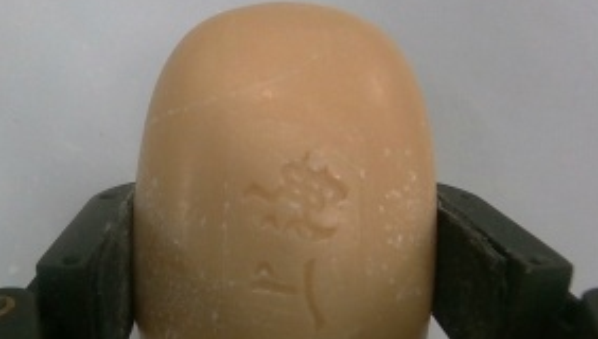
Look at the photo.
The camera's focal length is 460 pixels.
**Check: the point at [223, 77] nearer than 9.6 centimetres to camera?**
Yes.

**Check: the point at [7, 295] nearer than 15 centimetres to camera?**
Yes.

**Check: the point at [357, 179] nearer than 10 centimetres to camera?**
Yes.

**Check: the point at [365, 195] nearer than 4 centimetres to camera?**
No.

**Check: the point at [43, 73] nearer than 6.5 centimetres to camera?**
No.

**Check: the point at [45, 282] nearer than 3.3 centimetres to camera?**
No.

